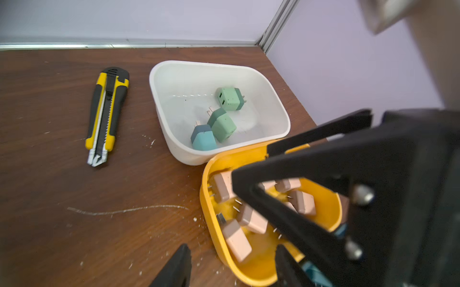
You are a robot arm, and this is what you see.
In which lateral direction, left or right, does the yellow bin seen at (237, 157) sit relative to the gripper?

Right.

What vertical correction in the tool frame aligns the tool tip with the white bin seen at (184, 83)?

Up by 2.6 inches.

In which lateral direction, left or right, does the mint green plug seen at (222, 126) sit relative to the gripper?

Left.

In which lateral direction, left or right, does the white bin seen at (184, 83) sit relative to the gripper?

Left.

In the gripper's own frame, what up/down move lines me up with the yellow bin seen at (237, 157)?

Down by 1.3 inches.

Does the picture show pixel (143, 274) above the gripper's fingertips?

No.

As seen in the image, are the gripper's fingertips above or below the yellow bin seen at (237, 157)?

Below.

